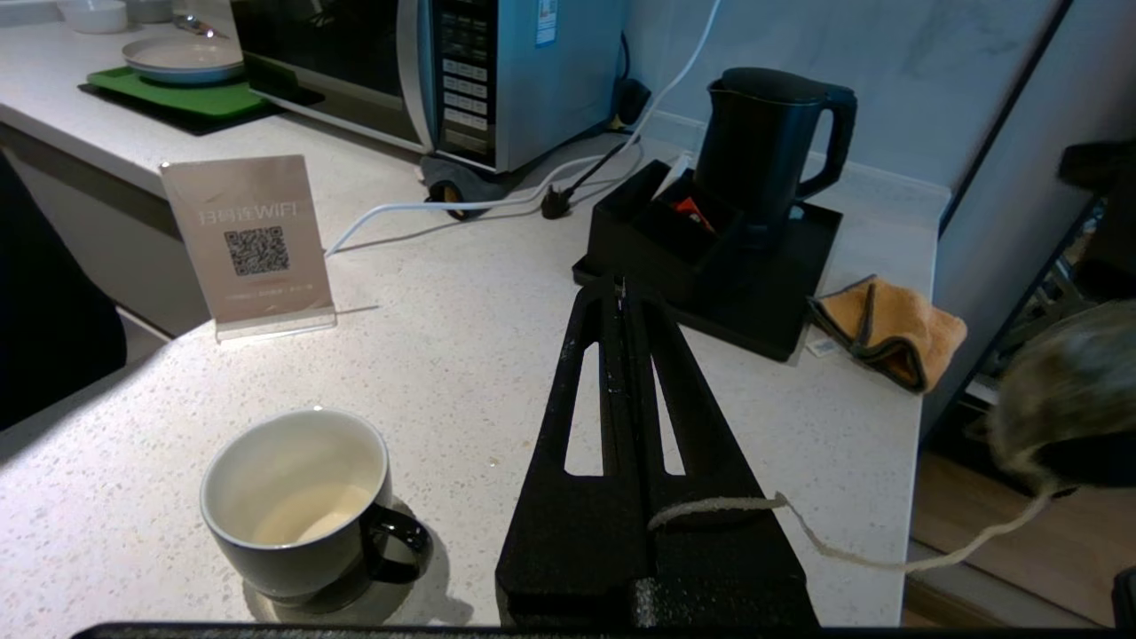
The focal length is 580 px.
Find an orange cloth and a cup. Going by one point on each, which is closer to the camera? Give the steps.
Orange cloth: at (897, 334), depth ≈ 55.6 cm
Cup: at (302, 520), depth ≈ 33.5 cm
Depths: 33.5 < 55.6
Closer to the camera: cup
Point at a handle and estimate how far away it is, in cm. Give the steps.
Pixel: (841, 98)
Edges: (816, 191), (846, 88)
Size in pixels = √((846 - 816)² + (191 - 88)²) = 107 px
Physical size ≈ 12.7 cm
Depth = focal length × physical size / size in pixels = 580 × 12.7 / 107 = 68.8 cm
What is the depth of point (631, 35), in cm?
88.6
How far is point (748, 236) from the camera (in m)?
0.674
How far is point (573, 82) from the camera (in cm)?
79.9
